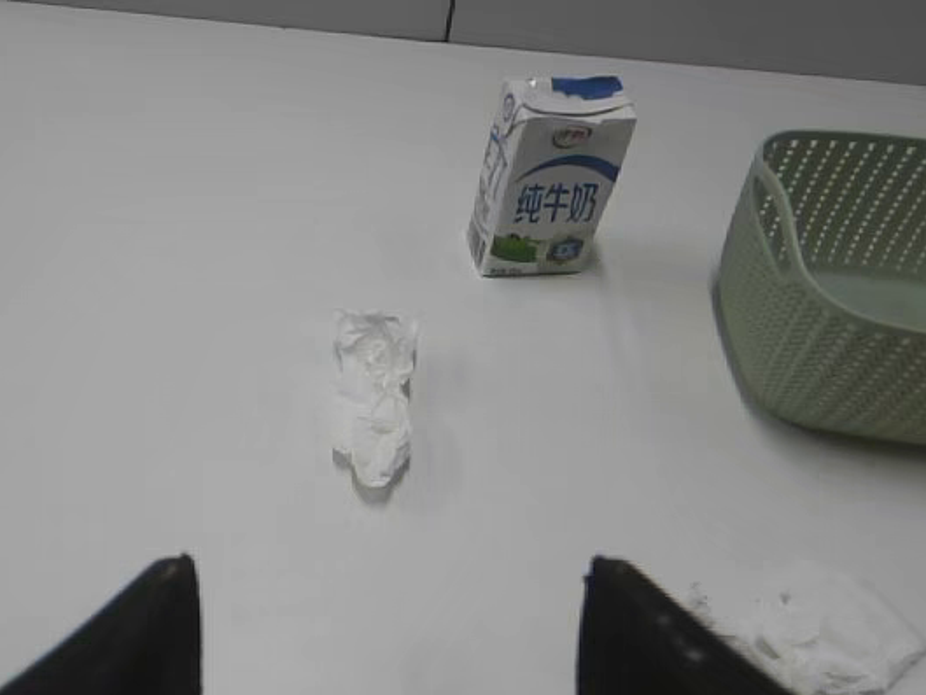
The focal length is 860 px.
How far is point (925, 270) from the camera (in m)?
0.521
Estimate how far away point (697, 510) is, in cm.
40.6
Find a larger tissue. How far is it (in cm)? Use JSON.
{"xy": [809, 634], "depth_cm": 35.9}
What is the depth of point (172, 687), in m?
0.105
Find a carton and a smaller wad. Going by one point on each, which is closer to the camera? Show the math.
Carton: at (547, 177), depth ≈ 45.4 cm
Smaller wad: at (375, 396), depth ≈ 41.0 cm
Comparison: 41.0 < 45.4
Closer to the camera: smaller wad
